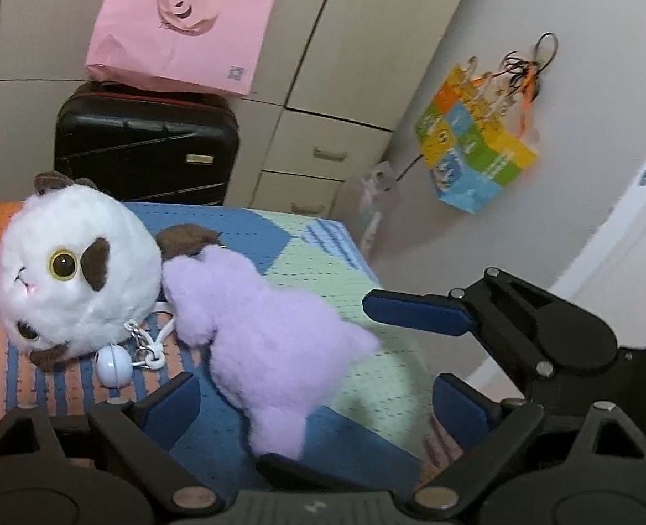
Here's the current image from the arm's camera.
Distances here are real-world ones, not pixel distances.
What's the spatial distance between point <279, 152> and point <279, 165>? Round it. -> Approximately 4 centimeters.
Farther one, point <279, 152> or point <306, 211>? -> Point <306, 211>, it's more distant.
Could you check which is nearer to the camera, point <186, 118> or point <253, 383>? -> I'd say point <253, 383>.
Depth estimate for point <279, 165>, please. Round it. -> It's 105 centimeters away.
